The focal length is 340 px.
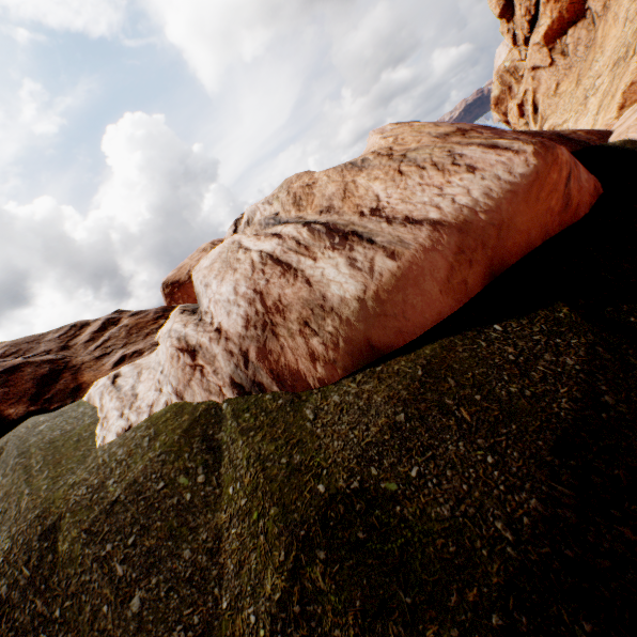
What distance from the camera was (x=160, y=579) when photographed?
2748 millimetres

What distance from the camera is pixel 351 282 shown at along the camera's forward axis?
13.0ft

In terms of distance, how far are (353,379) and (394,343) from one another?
0.60 meters

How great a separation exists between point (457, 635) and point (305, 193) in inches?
234

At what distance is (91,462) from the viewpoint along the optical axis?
3.84 m

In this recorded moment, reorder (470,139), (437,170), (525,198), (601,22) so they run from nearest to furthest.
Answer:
(525,198)
(437,170)
(470,139)
(601,22)

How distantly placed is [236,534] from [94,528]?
1.43 metres

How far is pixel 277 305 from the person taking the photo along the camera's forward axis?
4.15m

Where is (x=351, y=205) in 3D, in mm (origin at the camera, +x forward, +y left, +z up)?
(5106, -497, 1688)

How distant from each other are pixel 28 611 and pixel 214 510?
5.76 ft

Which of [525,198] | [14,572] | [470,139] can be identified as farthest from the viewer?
[470,139]

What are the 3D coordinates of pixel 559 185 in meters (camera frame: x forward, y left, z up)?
(4.19, -2.99, 1.65)

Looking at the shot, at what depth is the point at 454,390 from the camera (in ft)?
10.1

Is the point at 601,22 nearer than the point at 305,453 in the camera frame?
No

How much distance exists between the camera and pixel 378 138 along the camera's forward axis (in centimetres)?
736

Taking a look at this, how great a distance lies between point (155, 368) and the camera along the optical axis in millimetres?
4882

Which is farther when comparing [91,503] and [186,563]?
[91,503]

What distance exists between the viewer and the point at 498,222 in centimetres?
395

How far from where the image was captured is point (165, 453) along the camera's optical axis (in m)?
3.55

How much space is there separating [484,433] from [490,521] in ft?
2.13

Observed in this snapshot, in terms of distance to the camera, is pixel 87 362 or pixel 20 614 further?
pixel 87 362

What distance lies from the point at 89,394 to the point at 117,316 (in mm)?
3261

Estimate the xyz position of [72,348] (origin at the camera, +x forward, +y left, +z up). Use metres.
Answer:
(7.35, 5.21, -0.64)
